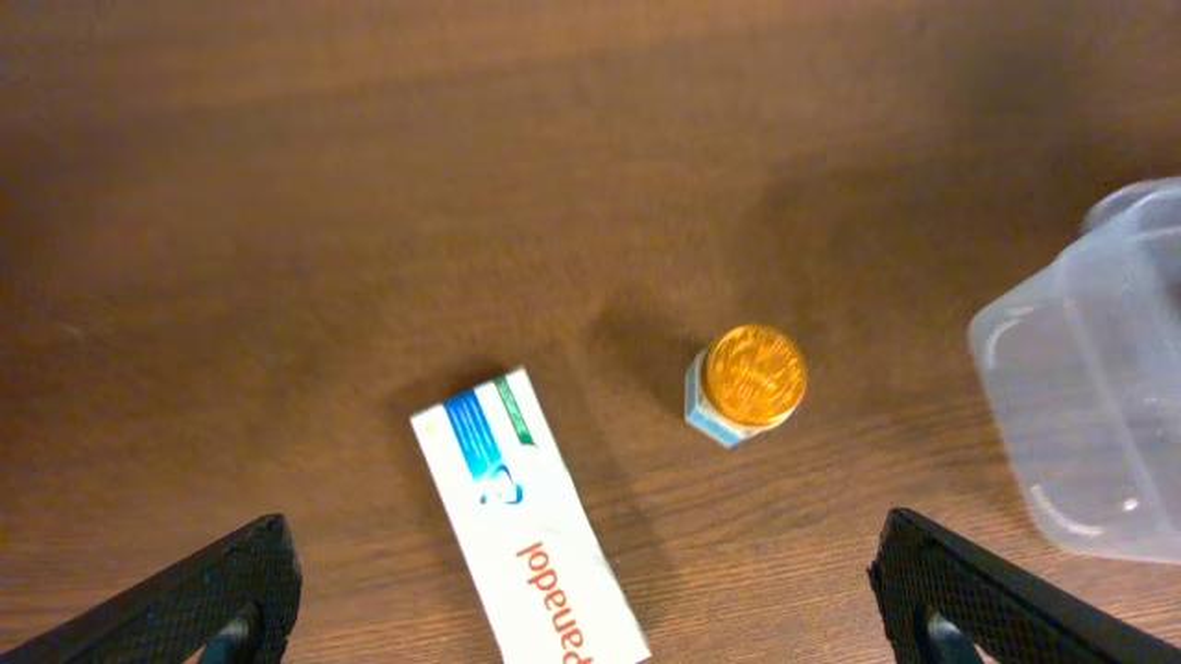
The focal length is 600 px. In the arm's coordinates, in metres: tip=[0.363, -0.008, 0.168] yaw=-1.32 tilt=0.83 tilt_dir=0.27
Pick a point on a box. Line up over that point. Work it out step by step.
Box: pixel (550, 596)
Going straight down, the gripper lands at: (594, 560)
Offset right in the image ~ -0.016 m
Offset up in the image ~ -0.013 m
Image right, in the arm's axes = (cos(yaw), sin(yaw)) = (cos(-1.32), sin(-1.32)) = (0.248, -0.969)
Image up, in the arm's axes = (-sin(yaw), cos(yaw)) = (0.969, 0.248)
Move = offset right * image right + offset up * image up = -0.016 * (0.248, -0.969) + (-0.013) * (0.969, 0.248) = (-0.017, 0.012) m
Goal = tip + move = (0.363, -0.008) + (-0.017, 0.012) = (0.346, 0.004) m
Length of the move = sqrt((-0.017)**2 + 0.012**2) = 0.021 m
Lined up to begin with (within 0.02 m)? 0.021 >= 0.02, so no
